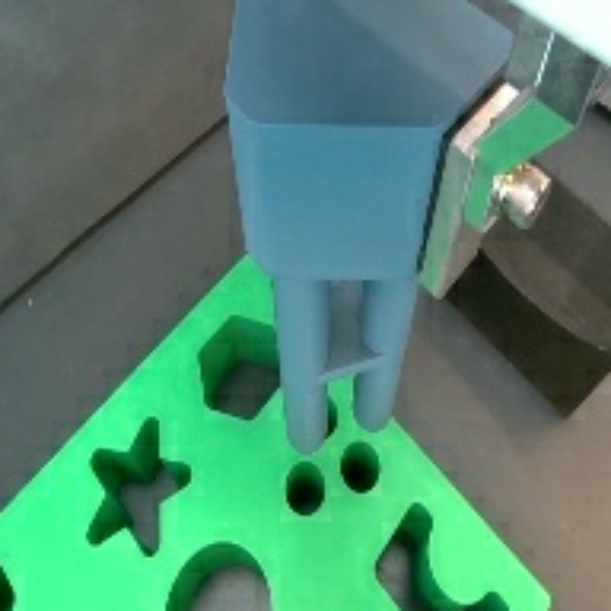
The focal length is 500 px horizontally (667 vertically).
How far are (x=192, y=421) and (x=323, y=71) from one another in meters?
0.20

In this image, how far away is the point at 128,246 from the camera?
39.6 cm

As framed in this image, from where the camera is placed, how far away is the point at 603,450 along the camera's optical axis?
33.0 cm

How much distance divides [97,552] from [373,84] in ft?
0.75

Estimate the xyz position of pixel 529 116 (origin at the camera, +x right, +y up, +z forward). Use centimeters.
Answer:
(4.9, 3.1, 10.6)

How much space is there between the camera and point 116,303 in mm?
376

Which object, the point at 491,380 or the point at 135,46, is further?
the point at 135,46

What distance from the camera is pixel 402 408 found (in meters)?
0.34

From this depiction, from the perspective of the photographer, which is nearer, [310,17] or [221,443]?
[310,17]

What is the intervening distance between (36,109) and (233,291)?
0.620 feet

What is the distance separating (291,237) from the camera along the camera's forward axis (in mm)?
151

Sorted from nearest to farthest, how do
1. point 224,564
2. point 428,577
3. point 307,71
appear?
point 307,71 < point 428,577 < point 224,564

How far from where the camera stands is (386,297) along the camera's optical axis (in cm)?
18.4

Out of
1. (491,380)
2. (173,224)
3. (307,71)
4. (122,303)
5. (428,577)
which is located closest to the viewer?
(307,71)

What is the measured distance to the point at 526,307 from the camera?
0.32 m

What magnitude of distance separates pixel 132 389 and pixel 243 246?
0.439 feet

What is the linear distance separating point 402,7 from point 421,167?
4.1cm

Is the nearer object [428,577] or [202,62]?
[428,577]

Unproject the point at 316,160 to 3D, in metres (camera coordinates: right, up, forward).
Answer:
(0.003, 0.029, 0.132)

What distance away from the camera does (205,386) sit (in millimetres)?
313

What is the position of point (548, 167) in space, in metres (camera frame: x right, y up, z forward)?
(0.215, 0.092, 0.427)

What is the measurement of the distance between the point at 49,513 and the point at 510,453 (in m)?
0.28

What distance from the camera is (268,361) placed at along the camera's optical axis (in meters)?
0.34
